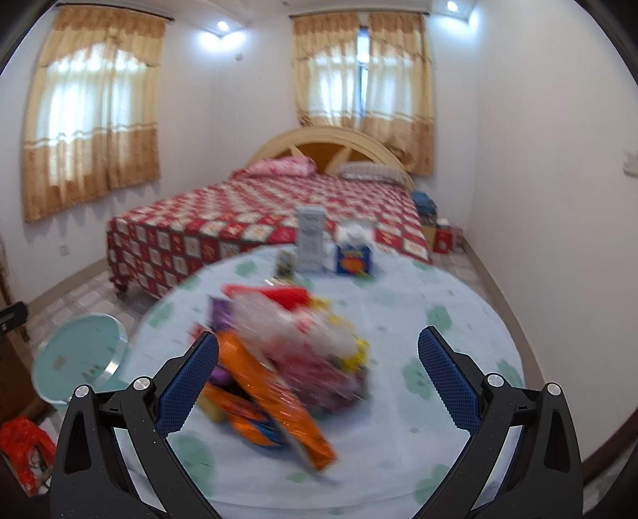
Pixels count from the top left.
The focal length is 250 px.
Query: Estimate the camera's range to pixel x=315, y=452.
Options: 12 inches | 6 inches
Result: 6 inches
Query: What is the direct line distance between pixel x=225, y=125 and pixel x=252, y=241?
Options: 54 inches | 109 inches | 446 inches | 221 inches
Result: 109 inches
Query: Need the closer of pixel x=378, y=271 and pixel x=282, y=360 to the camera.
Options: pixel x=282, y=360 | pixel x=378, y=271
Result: pixel x=282, y=360
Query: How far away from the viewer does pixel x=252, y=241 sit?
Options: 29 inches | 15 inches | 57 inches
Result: 29 inches
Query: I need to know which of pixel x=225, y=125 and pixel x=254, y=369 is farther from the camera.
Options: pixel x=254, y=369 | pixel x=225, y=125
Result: pixel x=225, y=125
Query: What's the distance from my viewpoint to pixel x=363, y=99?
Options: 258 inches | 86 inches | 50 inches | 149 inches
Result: 86 inches
